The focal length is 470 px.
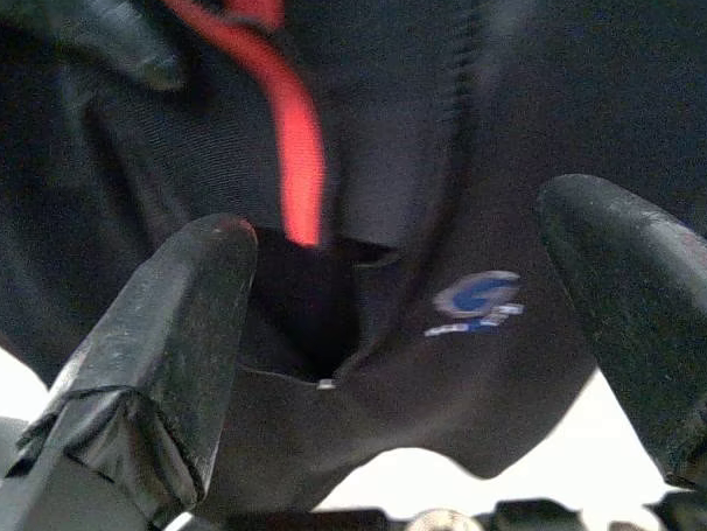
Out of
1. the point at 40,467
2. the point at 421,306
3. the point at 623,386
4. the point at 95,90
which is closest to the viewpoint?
the point at 40,467

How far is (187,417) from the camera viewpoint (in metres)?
0.065

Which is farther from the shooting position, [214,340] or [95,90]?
[95,90]

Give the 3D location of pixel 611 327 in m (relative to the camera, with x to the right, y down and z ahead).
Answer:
(0.045, 0.011, 0.081)

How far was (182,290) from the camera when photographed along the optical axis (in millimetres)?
68

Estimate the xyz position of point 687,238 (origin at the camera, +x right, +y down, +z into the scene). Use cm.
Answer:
(5.0, -0.4, 6.9)

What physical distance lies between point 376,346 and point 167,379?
6.05 inches

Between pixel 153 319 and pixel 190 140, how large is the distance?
0.255 ft

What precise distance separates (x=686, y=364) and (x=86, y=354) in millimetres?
81

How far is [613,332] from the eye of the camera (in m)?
0.080

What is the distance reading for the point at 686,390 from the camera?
6.4cm

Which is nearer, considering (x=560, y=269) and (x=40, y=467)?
(x=40, y=467)

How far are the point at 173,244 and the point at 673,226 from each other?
81 mm

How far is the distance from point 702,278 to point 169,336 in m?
0.071

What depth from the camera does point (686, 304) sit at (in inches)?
2.47

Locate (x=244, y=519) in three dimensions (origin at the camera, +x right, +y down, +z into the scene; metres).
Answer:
(-0.013, 0.030, 0.056)

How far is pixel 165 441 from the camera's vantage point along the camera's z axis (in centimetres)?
6.3

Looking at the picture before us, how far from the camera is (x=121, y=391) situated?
0.058 meters

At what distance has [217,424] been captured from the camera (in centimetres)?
7.5

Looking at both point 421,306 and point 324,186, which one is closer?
point 324,186

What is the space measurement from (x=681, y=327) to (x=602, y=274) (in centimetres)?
1.9

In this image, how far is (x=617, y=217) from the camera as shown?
0.258 feet

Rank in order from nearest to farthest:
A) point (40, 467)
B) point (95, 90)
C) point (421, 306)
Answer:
point (40, 467) → point (95, 90) → point (421, 306)
